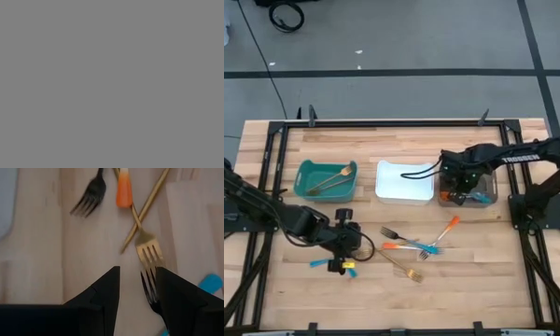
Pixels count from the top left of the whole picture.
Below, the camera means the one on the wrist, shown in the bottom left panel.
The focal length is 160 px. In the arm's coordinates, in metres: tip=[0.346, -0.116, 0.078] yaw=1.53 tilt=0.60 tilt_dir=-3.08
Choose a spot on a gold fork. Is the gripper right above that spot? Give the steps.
Gold fork: at (149, 251)
Spot straight below the gripper: (140, 281)
Gap right in the image ≈ 0.012 m
Gap up in the image ≈ 0.035 m
Image right, in the arm's axes = (cos(yaw), sin(yaw)) = (cos(1.53), sin(1.53)) = (0.041, 0.999)
Image up, in the arm's axes = (-sin(yaw), cos(yaw)) = (-0.999, 0.041)
Move = gap right × image right + gap up × image up = 0.012 × (0.041, 0.999) + 0.035 × (-0.999, 0.041) = (-0.034, 0.013) m
New position = tip + move = (0.346, -0.116) + (-0.034, 0.013) = (0.312, -0.103) m
Length of the move = √((-0.034)² + 0.013²) = 0.036 m
Lined up (within 0.02 m)? 0.036 ≥ 0.02, so no
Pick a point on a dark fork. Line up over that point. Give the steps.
Dark fork: at (151, 291)
Spot straight below the gripper: (140, 281)
Gap right in the image ≈ 0.011 m
Gap up in the image ≈ -0.011 m
Image right, in the arm's axes = (cos(yaw), sin(yaw)) = (cos(1.53), sin(1.53)) = (0.041, 0.999)
Image up, in the arm's axes = (-sin(yaw), cos(yaw)) = (-0.999, 0.041)
Move = gap right × image right + gap up × image up = 0.011 × (0.041, 0.999) + (-0.011) × (-0.999, 0.041) = (0.011, 0.011) m
New position = tip + move = (0.346, -0.116) + (0.011, 0.011) = (0.357, -0.105) m
Length of the move = √(0.011² + 0.011²) = 0.016 m
Lined up to begin with (within 0.02 m)? 0.016 < 0.02, so yes
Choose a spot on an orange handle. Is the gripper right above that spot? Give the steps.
Orange handle: at (124, 190)
Spot straight below the gripper: (140, 281)
Gap right in the image ≈ -0.016 m
Gap up in the image ≈ 0.104 m
Image right, in the arm's axes = (cos(yaw), sin(yaw)) = (cos(1.53), sin(1.53)) = (0.041, 0.999)
Image up, in the arm's axes = (-sin(yaw), cos(yaw)) = (-0.999, 0.041)
Move = gap right × image right + gap up × image up = -0.016 × (0.041, 0.999) + 0.104 × (-0.999, 0.041) = (-0.105, -0.012) m
New position = tip + move = (0.346, -0.116) + (-0.105, -0.012) = (0.241, -0.128) m
Length of the move = √((-0.105)² + (-0.012)²) = 0.106 m
Lined up (within 0.02 m)? 0.106 ≥ 0.02, so no
